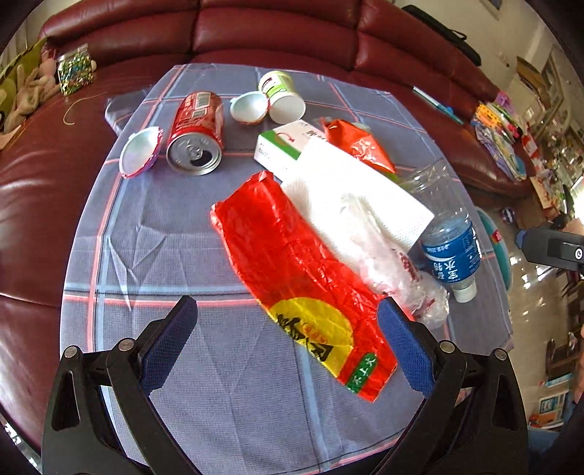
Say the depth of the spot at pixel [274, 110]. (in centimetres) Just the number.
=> 26.1
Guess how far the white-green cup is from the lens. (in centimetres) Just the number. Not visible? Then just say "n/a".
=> 24.5
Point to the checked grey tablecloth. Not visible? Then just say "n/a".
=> [175, 234]
